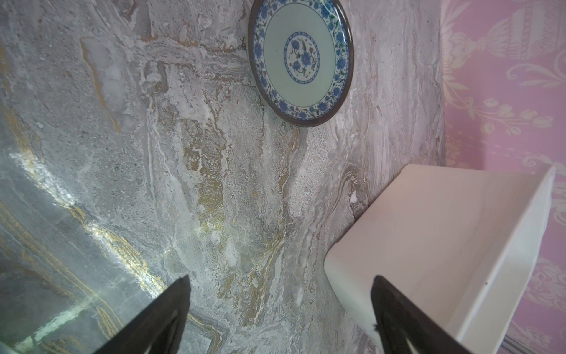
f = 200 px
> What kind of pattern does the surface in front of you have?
Grey marble-like veining
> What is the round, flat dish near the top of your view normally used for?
It is normally used for holding or serving food.
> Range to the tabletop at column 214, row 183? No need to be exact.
The estimated depth of the tabletop at column 214, row 183 from the camera is 22 cm.
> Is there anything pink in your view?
Yes, there is a pink patterned surface on the right side.
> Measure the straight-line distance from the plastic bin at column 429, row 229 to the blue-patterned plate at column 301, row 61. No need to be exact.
Between the plastic bin at column 429, row 229 and the blue-patterned plate at column 301, row 61, the distance is 27 cm.
